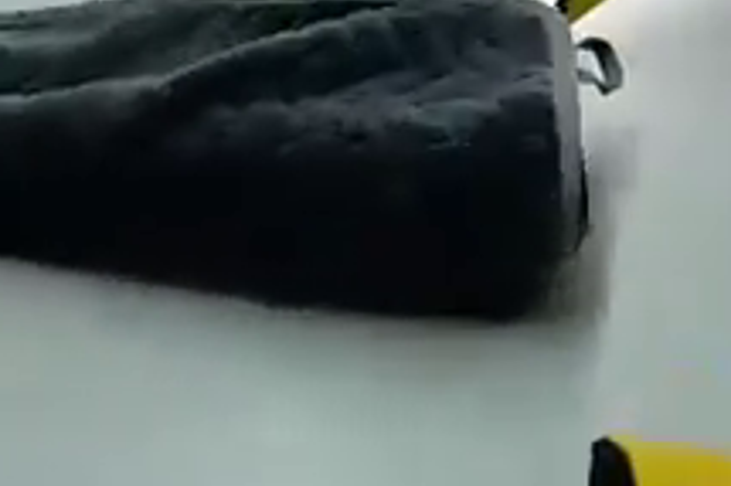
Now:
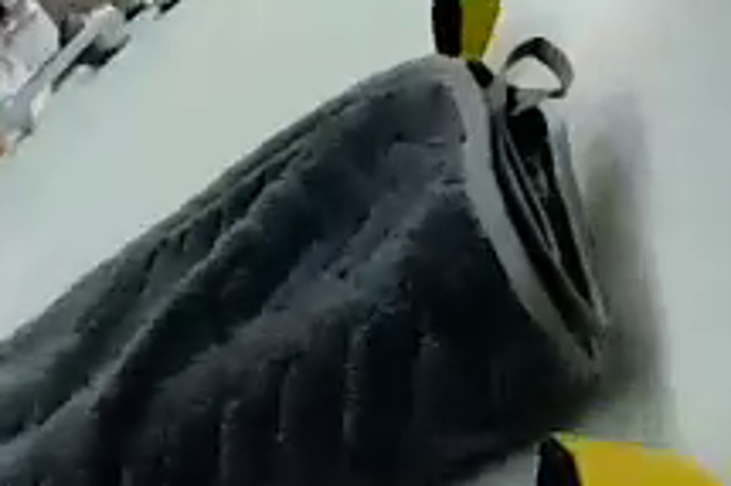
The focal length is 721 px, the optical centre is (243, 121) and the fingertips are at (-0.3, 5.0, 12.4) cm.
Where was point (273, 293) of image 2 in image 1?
[345, 88]
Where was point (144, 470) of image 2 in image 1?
[163, 167]
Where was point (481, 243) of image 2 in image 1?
[553, 137]
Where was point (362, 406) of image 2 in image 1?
[406, 204]
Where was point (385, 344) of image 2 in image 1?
[449, 168]
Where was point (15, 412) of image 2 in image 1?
[10, 75]
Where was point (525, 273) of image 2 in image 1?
[572, 184]
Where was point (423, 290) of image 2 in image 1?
[496, 144]
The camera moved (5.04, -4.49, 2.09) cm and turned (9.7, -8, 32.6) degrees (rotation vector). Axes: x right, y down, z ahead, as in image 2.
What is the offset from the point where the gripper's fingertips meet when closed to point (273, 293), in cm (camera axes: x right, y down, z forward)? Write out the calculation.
Same point in image 1: (345, 88)
Lens distortion: small
Without the rotation = (345, 88) rotated by (-9.7, 8, -32.6) degrees = (444, 125)
Parallax in x = 444 - 273 = 171 px
Pixels from centre = 444 - 243 = 201 px
Depth = (focal length · move right - pixels from centre · move ahead) / parallax = (721 · 5.04 - 201 · 2.09) / 171 = (3633.84 - 420.09) / 171 = 3213.75 / 171 = 18.8 cm
Right of the camera = (x - centre x) · depth / focal length = (273 - 243) · 18.8 / 721 = 0.8 cm
Down from the camera = (y - centre y) · depth / focal length = (293 - 121) · 18.8 / 721 = 4.5 cm
Offset = (right, down, depth) - fingertips = (0.8, 4.5, 18.8) - (-0.3, 5.0, 12.4) = (1.1, -0.5, 6.4) cm
Between the fingers? no
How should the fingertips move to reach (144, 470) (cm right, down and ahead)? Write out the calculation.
Same point in image 1: (163, 167)
Lens distortion: large, but it mostly cancels out here
Without the rotation = (163, 167) rotated by (-9.7, 8, -32.6) degrees = (331, 294)
Parallax in x = 331 - 144 = 187 px
Pixels from centre = 331 - 243 = 88 px
Depth = (focal length · move right - pixels from centre · move ahead) / parallax = (721 · 5.04 - 88 · 2.09) / 187 = (3633.84 - 183.92) / 187 = 3449.92 / 187 = 18.4 cm
Right of the camera ≈ -2.8 cm
Down from the camera ≈ 9.8 cm
Offset = (right, down, depth) - fingertips = (-2.8, 9.8, 18.4) - (-0.3, 5.0, 12.4) = (-2.5, 4.8, 6.0) cm
Between the fingers? no
